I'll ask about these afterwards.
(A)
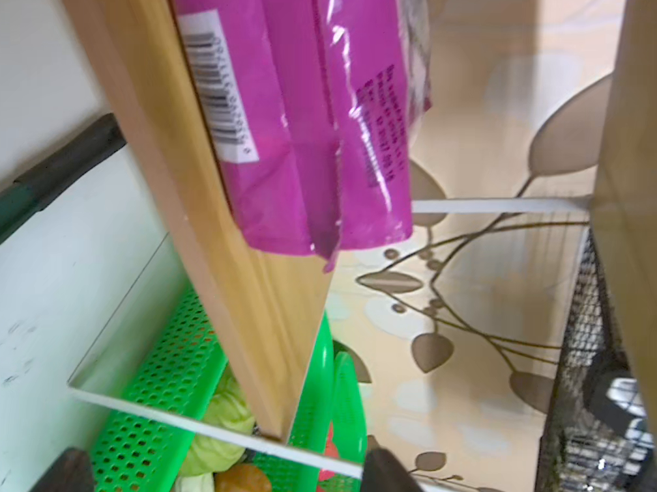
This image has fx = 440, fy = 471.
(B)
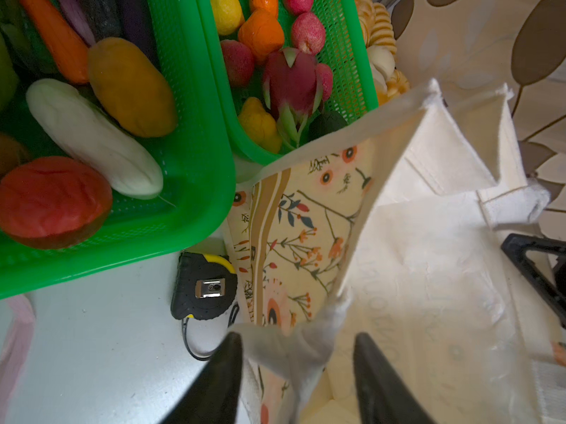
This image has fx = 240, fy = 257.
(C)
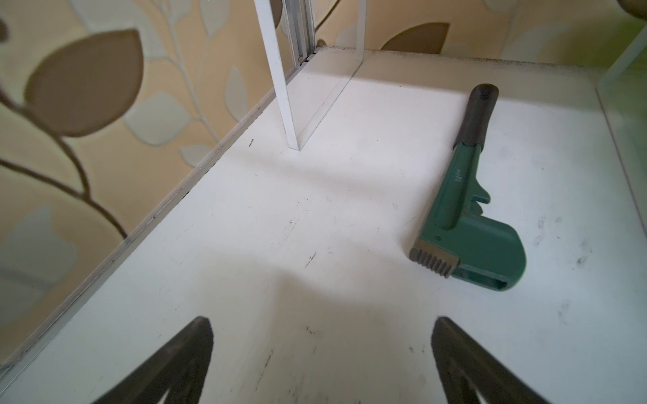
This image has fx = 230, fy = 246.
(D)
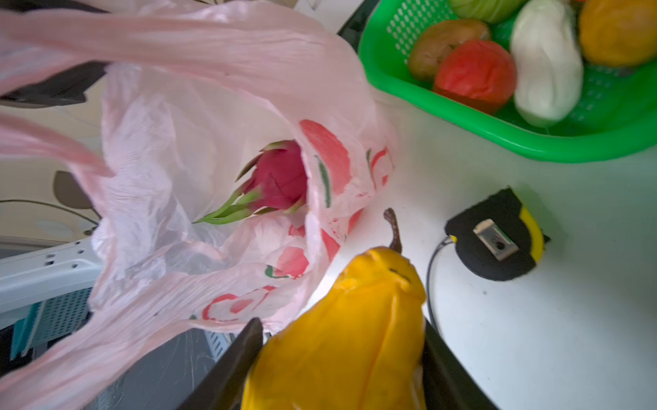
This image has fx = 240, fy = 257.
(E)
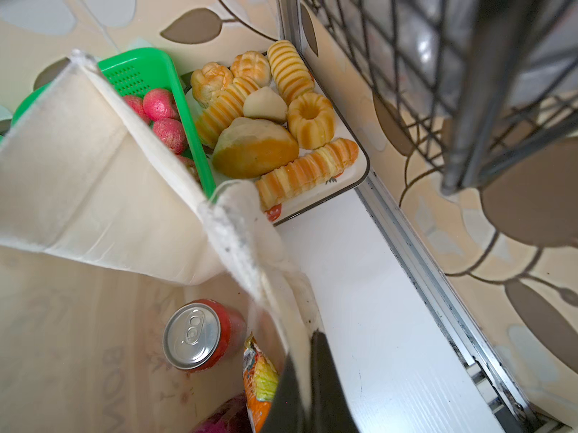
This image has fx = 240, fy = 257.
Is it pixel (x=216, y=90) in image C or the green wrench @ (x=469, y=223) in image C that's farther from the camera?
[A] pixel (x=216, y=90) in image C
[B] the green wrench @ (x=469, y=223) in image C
A
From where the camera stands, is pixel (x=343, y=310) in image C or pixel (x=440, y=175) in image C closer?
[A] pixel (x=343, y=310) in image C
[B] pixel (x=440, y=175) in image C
A
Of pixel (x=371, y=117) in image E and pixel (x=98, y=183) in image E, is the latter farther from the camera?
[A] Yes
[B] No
B
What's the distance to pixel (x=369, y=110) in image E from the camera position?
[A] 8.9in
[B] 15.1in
B
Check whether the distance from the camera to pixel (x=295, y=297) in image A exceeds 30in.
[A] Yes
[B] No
B
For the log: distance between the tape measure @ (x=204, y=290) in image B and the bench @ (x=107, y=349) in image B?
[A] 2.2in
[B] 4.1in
B
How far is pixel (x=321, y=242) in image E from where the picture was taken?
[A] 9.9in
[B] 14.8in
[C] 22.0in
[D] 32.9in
B
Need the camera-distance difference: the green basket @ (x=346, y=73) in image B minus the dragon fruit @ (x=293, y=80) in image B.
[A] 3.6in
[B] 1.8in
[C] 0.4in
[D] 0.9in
A
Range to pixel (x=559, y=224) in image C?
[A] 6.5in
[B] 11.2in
A
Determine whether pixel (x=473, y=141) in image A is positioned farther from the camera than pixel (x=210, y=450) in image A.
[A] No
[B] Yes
B
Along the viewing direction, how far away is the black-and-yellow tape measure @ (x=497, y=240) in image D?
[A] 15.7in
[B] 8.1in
B
